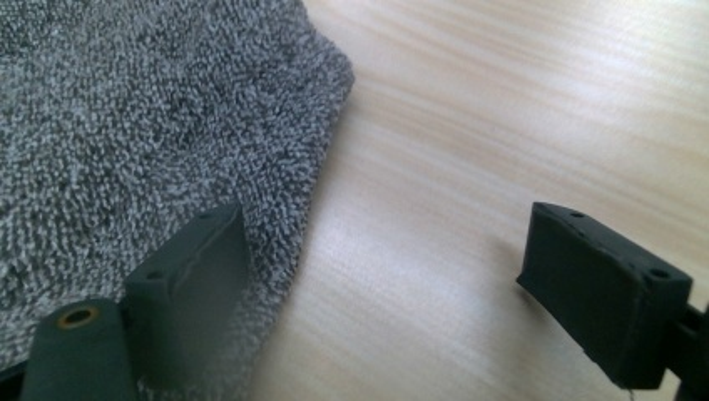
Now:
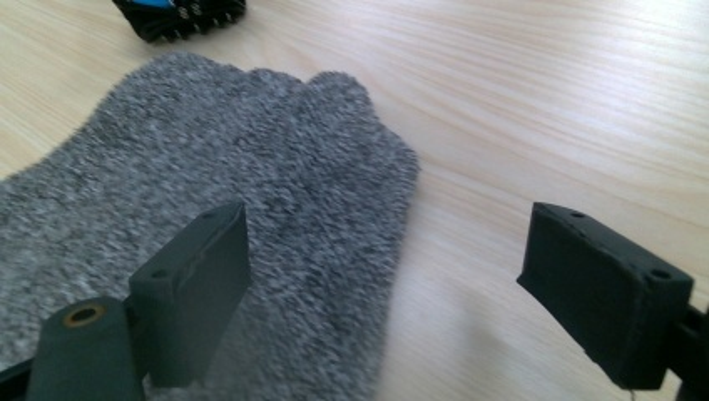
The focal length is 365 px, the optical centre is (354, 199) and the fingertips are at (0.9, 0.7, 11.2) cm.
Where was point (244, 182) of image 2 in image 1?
[145, 79]
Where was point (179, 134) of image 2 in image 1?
[79, 34]
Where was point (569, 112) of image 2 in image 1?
[548, 36]
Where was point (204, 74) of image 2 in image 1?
out of view
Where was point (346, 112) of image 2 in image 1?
[269, 9]
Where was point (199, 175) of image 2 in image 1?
[92, 71]
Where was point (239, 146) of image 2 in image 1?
[144, 43]
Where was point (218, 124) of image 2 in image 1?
[124, 23]
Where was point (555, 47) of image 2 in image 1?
out of view
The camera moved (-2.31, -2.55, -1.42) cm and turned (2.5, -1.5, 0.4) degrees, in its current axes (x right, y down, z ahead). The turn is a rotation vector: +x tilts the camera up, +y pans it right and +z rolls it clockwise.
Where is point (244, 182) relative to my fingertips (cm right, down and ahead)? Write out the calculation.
In image 1: (145, 79)
Lens distortion: small
With the camera's turn undone = (145, 79) rotated by (-2.5, 1.5, -0.4) degrees = (159, 99)
Disparity in x = 159 - 244 = -85 px
Pixels from centre = 159 - 354 = -195 px
Depth = (focal length * move right - pixels from centre * move ahead) / disparity = (365 * (-2.31) - (-195) * (-1.42)) / (-85) = (-843.15 - 276.9) / (-85) = -1120.05 / (-85) = 13.2 cm
Right of the camera = (x - centre x) * depth / focal length = (244 - 354) * 13.2 / 365 = -4.0 cm
Down from the camera = (y - centre y) * depth / focal length = (182 - 199) * 13.2 / 365 = -0.6 cm
Offset = (right, down, depth) - fingertips = (-4.0, -0.6, 13.2) - (0.9, 0.7, 11.2) = (-4.9, -1.3, 2.0) cm
Would closing now pinch that exact spot? no
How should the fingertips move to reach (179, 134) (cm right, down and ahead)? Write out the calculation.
In image 1: (79, 34)
Lens distortion: small
With the camera's turn undone = (79, 34) rotated by (-2.5, 1.5, -0.4) degrees = (97, 58)
Disparity in x = 97 - 179 = -82 px
Pixels from centre = 97 - 354 = -257 px
Depth = (focal length * move right - pixels from centre * move ahead) / disparity = (365 * (-2.31) - (-257) * (-1.42)) / (-82) = (-843.15 - 364.94) / (-82) = -1208.09 / (-82) = 14.7 cm
Right of the camera = (x - centre x) * depth / focal length = (179 - 354) * 14.7 / 365 = -7.0 cm
Down from the camera = (y - centre y) * depth / focal length = (134 - 199) * 14.7 / 365 = -2.6 cm
Offset = (right, down, depth) - fingertips = (-7.0, -2.6, 14.7) - (0.9, 0.7, 11.2) = (-7.9, -3.3, 3.5) cm
Would closing now pinch that exact spot? no
